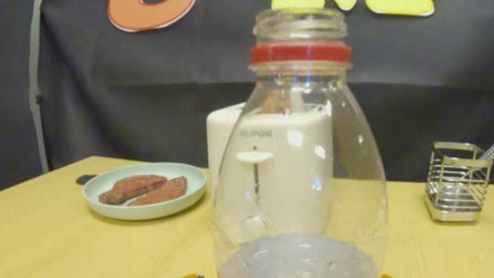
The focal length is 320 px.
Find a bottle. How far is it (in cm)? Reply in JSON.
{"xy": [298, 195], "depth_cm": 9.4}
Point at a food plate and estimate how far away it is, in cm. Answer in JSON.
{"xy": [170, 170], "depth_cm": 57.8}
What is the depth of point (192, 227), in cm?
36.6
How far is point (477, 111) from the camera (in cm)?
57.3
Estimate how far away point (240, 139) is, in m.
0.100
